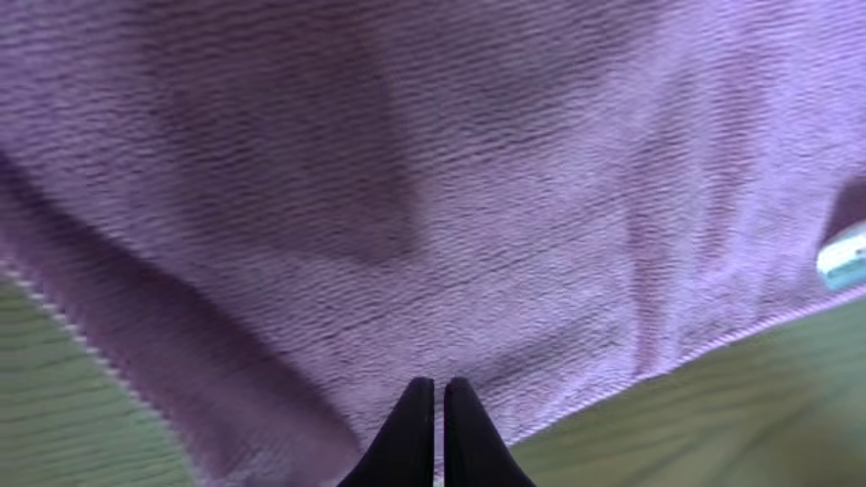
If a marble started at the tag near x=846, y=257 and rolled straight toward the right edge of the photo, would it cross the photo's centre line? No
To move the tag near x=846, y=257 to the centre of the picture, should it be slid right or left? Left
